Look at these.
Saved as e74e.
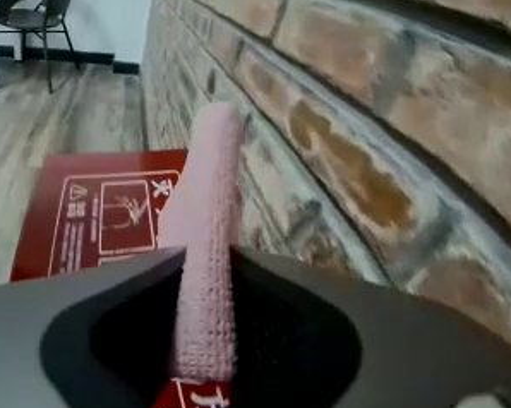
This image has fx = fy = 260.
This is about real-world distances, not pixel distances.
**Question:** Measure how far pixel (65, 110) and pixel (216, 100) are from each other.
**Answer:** 1231 mm

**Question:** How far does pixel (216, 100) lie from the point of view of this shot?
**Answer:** 315 mm

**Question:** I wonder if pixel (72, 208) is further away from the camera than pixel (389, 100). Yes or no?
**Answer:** yes

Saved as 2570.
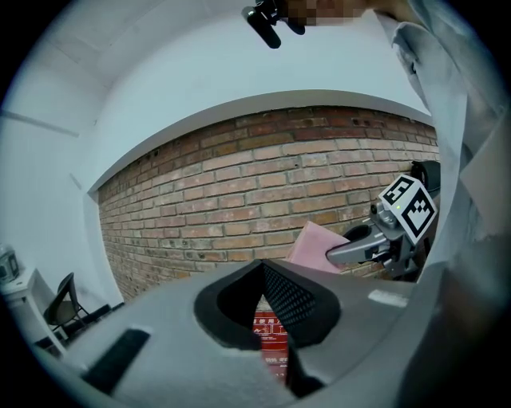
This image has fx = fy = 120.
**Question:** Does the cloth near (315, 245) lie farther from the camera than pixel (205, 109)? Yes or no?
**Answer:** no

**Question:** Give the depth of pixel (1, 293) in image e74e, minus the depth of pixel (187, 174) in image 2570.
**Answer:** -478 mm

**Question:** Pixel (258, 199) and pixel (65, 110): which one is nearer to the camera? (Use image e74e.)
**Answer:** pixel (258, 199)

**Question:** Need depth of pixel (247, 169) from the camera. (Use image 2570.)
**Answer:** 484 mm

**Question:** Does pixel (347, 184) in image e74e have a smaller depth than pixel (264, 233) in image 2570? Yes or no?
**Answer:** yes

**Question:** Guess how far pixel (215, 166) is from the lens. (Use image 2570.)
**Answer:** 505 mm

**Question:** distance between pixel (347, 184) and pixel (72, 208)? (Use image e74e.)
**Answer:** 234 mm

